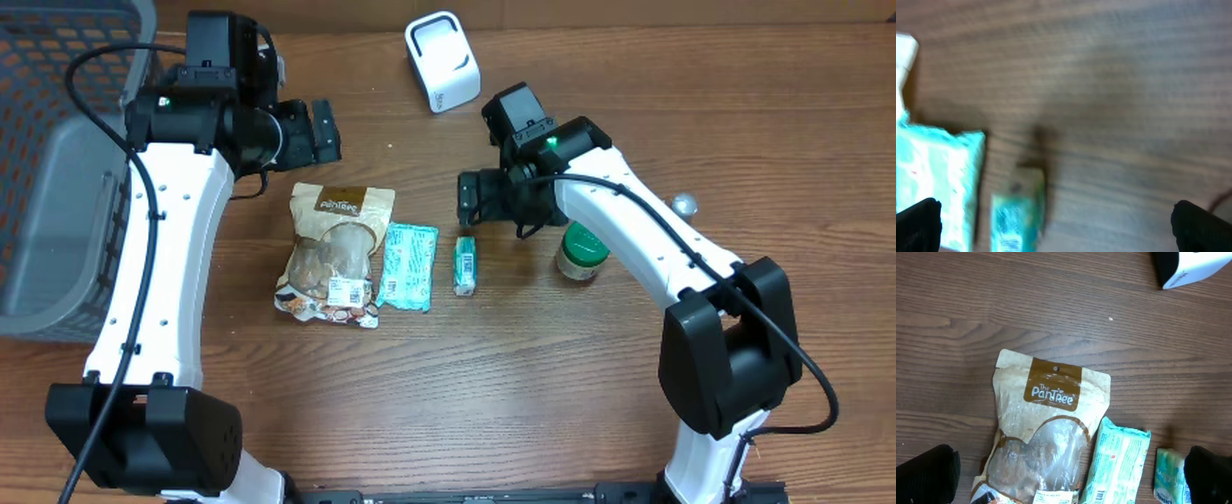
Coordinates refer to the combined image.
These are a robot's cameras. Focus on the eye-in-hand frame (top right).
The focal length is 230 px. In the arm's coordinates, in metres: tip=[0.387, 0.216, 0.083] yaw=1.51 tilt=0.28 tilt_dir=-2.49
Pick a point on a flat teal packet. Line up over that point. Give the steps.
Flat teal packet: pixel (933, 177)
Where the gripper would land: (1084, 148)
Gap right in the image ≈ -0.122 m
Gap up in the image ≈ -0.026 m
Image right, in the arm's axes = (cos(yaw), sin(yaw)) = (cos(1.51), sin(1.51)) = (0.061, 0.998)
Image up, in the arm's axes = (-sin(yaw), cos(yaw)) = (-0.998, 0.061)
Move = gap right × image right + gap up × image up = -0.122 × (0.061, 0.998) + (-0.026) × (-0.998, 0.061) = (0.019, -0.123) m
Target = tip + move = (0.387, 0.216) + (0.019, -0.123) = (0.406, 0.093) m
Length of the move = √(0.019² + (-0.123)²) = 0.124 m
Already lined up (within 0.02 m)? 0.124 ≥ 0.02, so no
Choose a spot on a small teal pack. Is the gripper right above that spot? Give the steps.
Small teal pack: pixel (1017, 213)
Where the gripper would land: (1084, 148)
Gap right in the image ≈ -0.037 m
Gap up in the image ≈ -0.030 m
Image right, in the arm's axes = (cos(yaw), sin(yaw)) = (cos(1.51), sin(1.51)) = (0.061, 0.998)
Image up, in the arm's axes = (-sin(yaw), cos(yaw)) = (-0.998, 0.061)
Move = gap right × image right + gap up × image up = -0.037 × (0.061, 0.998) + (-0.030) × (-0.998, 0.061) = (0.028, -0.039) m
Target = tip + move = (0.387, 0.216) + (0.028, -0.039) = (0.415, 0.177) m
Length of the move = √(0.028² + (-0.039)²) = 0.048 m
Lined up (within 0.02 m)? 0.048 ≥ 0.02, so no
